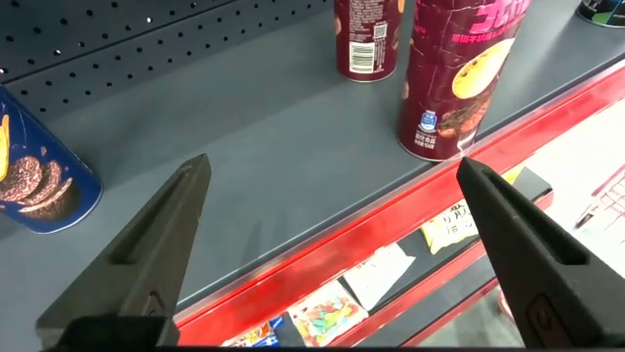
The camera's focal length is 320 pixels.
what depth is point (x=391, y=105) at
Measure in mm. -> 311 mm
In this picture, how far from the camera is point (x=351, y=147), in mm? -> 287 mm
Need depth of point (x=512, y=214) from the camera. Measure in mm. -> 97 mm
